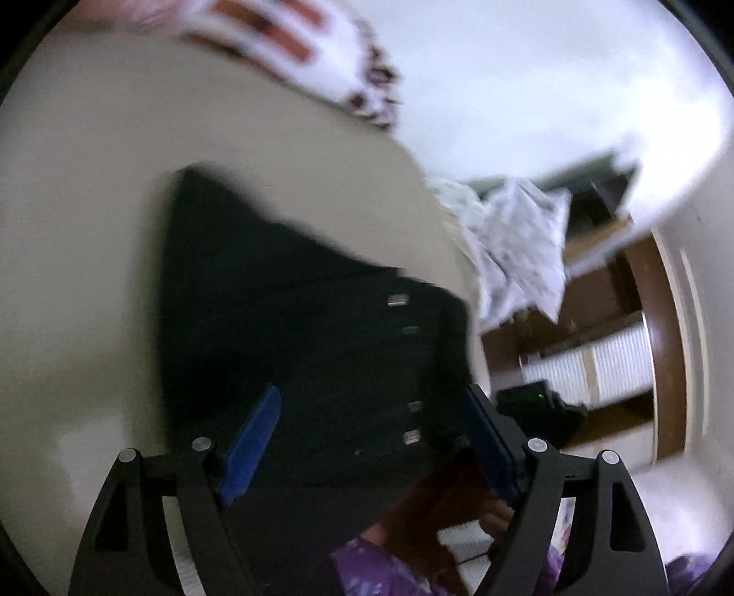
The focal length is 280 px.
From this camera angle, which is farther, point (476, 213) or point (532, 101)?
point (476, 213)

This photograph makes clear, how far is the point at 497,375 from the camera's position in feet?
8.380

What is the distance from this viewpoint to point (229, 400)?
13.1 centimetres

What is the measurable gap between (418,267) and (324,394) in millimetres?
286

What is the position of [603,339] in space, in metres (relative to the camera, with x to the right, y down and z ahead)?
(2.916, 0.358, 2.580)

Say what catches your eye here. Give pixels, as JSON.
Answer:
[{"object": "checked cloth", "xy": [298, 50]}, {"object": "beige bed", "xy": [92, 229]}, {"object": "dark pants", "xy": [293, 321]}]

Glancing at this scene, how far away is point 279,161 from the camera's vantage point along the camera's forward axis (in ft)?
0.787

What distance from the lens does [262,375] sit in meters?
0.149

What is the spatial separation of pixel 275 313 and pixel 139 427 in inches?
4.17

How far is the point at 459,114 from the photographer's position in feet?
2.011

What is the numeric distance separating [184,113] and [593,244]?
2.614 m

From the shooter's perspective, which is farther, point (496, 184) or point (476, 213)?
point (496, 184)

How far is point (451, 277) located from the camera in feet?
1.725

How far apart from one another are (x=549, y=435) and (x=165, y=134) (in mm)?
466

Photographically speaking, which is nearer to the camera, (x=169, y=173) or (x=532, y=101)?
(x=169, y=173)

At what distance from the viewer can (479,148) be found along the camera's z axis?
2.533 feet

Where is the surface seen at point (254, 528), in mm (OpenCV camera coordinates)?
(-61, 119, 110)

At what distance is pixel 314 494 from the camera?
0.468 ft
